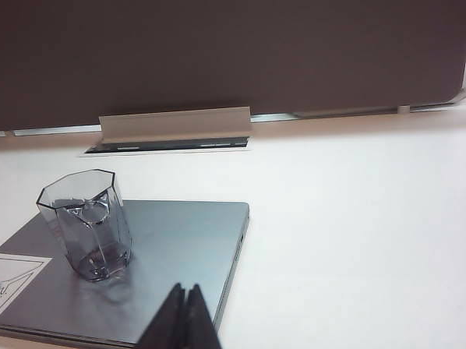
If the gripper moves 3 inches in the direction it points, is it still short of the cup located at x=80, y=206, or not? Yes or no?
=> Yes.
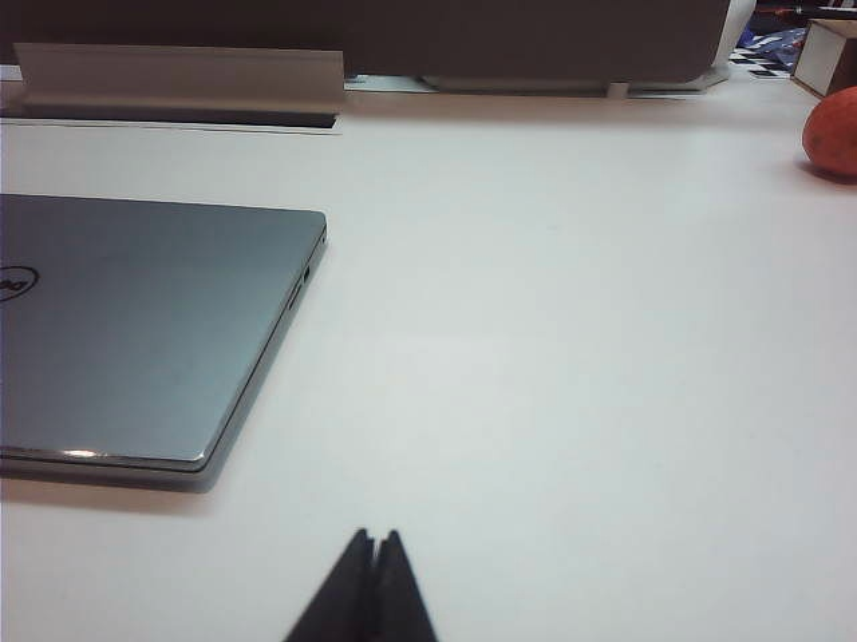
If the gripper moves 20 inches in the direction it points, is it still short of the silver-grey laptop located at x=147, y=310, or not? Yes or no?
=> No.
